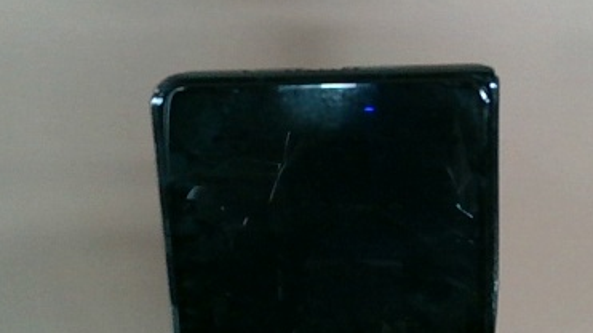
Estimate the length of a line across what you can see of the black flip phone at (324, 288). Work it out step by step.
Real size ≈ 7.0 cm
Endpoints: (172, 293), (496, 284)
Size in pixels = √((496 − 172)² + (293 − 284)²) = 324 px
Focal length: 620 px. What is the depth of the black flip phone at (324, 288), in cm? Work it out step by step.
Distance from the camera = focal length × real size / size in pixels = 620 × 7.0 / 324 = 13.4 cm
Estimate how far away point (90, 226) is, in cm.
29.2
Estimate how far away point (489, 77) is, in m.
0.125
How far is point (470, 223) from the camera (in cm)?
12.9
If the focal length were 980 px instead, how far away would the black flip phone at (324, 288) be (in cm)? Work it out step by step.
Distance from the camera = focal length × real size / size in pixels = 980 × 7.0 / 324 = 21.2 cm
